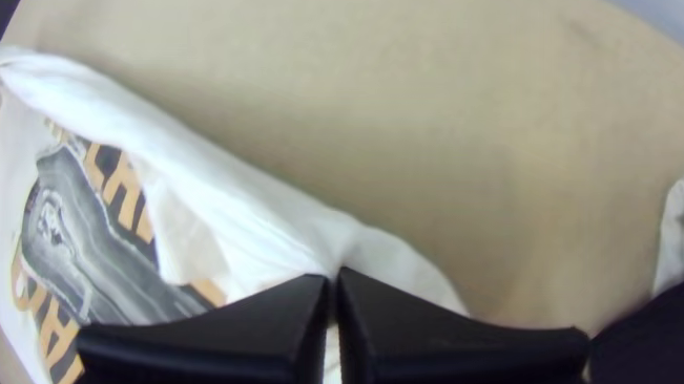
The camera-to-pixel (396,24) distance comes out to 21.5 centimeters.
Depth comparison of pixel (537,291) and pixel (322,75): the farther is pixel (322,75).
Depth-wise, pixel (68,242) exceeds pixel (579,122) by 9.2 centimeters.
